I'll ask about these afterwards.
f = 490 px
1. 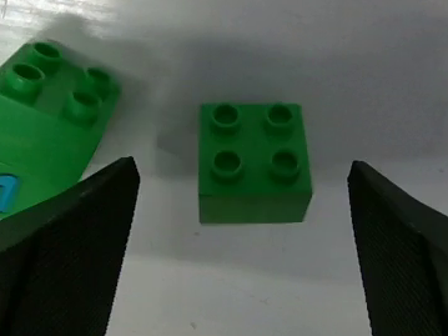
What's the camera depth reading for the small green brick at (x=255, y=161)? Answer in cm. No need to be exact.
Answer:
Roughly 14 cm.
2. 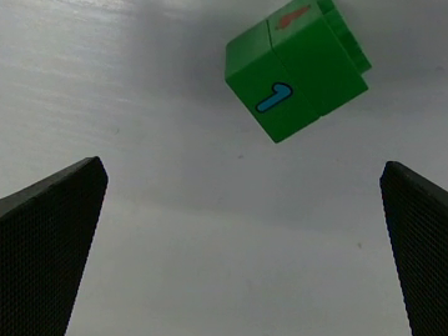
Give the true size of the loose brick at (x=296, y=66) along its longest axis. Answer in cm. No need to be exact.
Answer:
around 4 cm
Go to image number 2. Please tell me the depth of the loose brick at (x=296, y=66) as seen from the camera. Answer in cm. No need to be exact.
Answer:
It's about 16 cm away.
